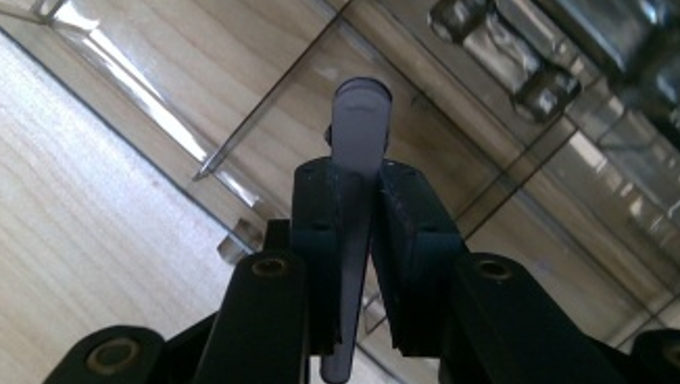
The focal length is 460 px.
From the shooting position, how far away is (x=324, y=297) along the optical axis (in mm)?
77

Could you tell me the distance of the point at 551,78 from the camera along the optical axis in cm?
9.4

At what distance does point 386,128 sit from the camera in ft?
0.265

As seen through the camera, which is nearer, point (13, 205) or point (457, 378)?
point (457, 378)

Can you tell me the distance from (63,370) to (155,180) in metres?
0.107

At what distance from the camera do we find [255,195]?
154 millimetres

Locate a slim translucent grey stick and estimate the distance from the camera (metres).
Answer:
(357, 128), 0.081 metres

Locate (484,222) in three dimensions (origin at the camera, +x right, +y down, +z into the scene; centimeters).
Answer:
(4.9, 1.0, 15.6)

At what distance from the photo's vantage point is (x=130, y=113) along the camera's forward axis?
0.148m

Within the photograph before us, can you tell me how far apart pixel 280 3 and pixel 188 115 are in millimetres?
48

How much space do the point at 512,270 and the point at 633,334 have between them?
124mm

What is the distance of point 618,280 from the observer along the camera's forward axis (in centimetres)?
16.0

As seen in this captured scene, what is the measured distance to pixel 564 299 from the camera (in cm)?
16.1

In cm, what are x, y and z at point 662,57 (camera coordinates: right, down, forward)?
(4.4, -1.8, 6.3)

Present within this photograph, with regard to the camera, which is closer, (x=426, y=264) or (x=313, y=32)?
(x=426, y=264)

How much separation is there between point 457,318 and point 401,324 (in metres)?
0.011

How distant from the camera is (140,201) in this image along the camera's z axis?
15.3cm
